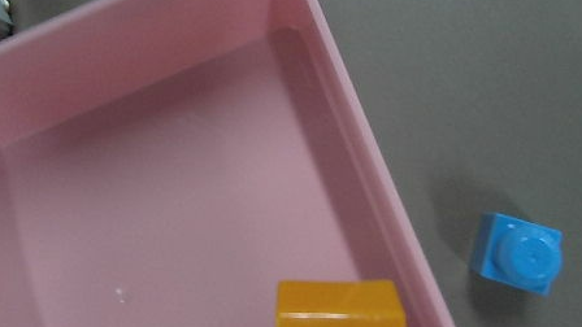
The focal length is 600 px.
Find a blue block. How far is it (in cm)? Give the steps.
Pixel: (517, 254)
Opposite edges: (509, 284), (527, 222)
Apparent span = √((527 - 509)² + (284 - 222)²) = 65 px
Real span ≈ 3.0 cm
Distance = focal length · real span / apparent span = 600 · 3.0 / 65 = 27.7 cm
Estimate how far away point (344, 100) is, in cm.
26.3
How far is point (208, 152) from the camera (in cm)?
34.9
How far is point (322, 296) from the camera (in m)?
0.14
